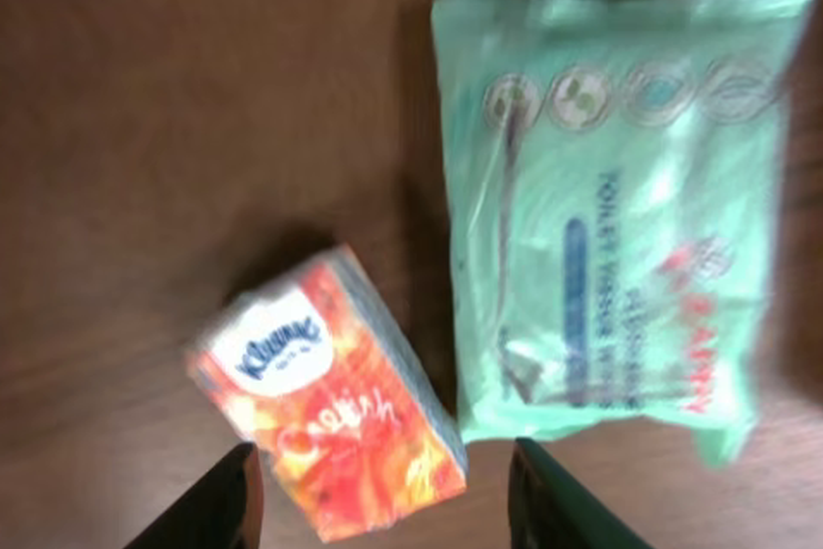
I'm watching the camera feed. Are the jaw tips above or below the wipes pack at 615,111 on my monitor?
Below.
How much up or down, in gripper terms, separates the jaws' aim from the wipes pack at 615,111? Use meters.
Up 0.050 meters.
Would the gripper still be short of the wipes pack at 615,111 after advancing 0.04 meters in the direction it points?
Yep.
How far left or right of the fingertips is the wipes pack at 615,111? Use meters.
Right 0.052 meters.
